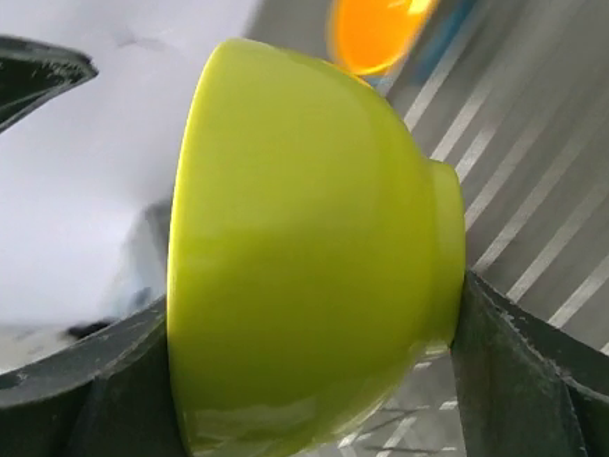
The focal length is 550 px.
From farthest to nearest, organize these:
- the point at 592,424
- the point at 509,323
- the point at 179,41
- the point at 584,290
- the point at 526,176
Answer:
1. the point at 179,41
2. the point at 526,176
3. the point at 584,290
4. the point at 509,323
5. the point at 592,424

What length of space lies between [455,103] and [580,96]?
0.330 ft

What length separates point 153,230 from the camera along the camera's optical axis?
87.3 cm

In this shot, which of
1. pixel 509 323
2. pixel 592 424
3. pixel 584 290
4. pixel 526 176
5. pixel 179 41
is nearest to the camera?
pixel 592 424

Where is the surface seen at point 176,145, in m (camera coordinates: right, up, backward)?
(-0.202, 0.133, -0.880)

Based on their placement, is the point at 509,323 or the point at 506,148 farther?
the point at 506,148

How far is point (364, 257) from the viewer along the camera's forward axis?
0.11 m

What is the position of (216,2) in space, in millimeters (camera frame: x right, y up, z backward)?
(-123, 320, -765)

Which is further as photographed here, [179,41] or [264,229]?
[179,41]

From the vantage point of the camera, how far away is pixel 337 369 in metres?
0.11

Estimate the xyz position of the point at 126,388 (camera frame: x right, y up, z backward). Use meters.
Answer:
(-0.026, -0.023, -0.083)

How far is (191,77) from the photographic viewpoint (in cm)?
82.0

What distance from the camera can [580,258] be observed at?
31.1 centimetres

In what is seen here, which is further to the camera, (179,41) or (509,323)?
(179,41)

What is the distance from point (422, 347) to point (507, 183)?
26.5cm

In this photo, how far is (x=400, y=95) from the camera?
0.45 m

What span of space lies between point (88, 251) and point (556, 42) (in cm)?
81.1

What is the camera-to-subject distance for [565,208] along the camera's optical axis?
1.054 feet

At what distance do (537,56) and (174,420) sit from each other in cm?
33.9

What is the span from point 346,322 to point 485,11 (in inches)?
14.15

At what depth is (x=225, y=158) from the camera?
0.10 metres

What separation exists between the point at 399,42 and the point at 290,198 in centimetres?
37.4

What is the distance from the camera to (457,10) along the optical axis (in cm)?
37.6
